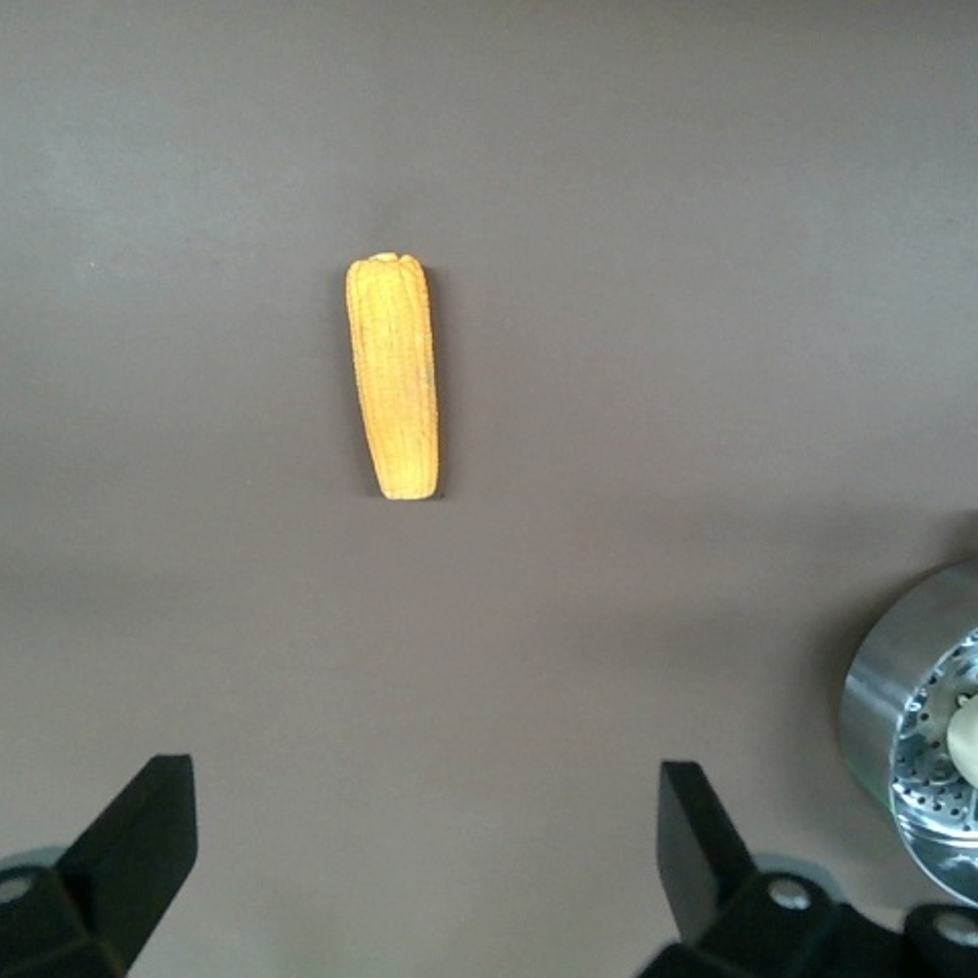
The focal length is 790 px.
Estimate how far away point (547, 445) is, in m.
0.541
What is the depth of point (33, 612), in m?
0.569
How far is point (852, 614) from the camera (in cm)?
56.5
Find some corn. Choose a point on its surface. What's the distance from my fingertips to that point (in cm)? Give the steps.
Where the fingertips would meet: pixel (434, 779), depth ≈ 16.4 cm
Corn: pixel (388, 304), depth ≈ 47.5 cm
Forward = object depth - fingertip depth = 47.5 - 16.4 = 31.1 cm
Right of the fingertips ≈ -4.8 cm
Down from the fingertips ≈ -17.3 cm
Total distance = sqrt(forward^2 + right^2 + down^2) = sqrt(31.1^2 + (-4.8)^2 + (-17.3)^2) = 35.9 cm
